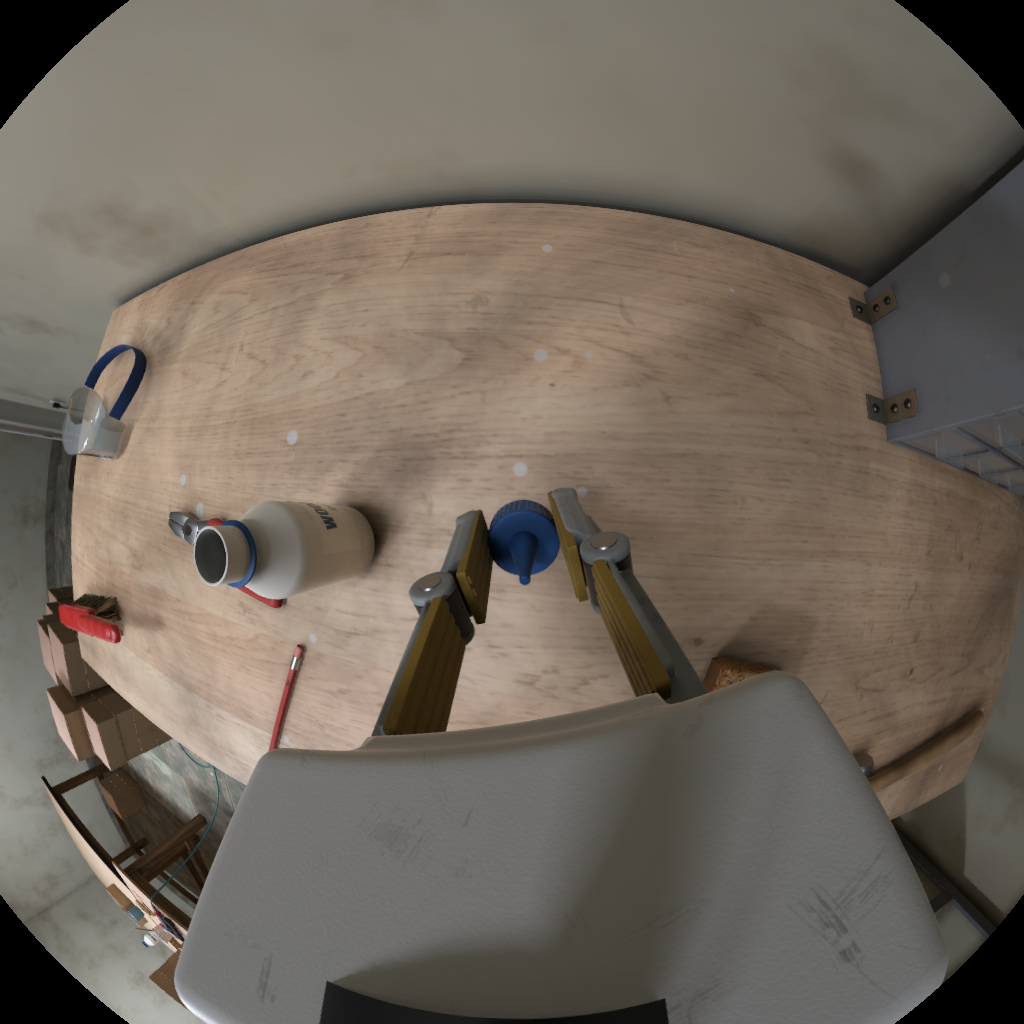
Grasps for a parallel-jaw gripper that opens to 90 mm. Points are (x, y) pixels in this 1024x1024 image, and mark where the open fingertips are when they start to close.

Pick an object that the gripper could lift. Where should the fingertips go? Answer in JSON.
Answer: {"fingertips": [[240, 612], [254, 486]]}

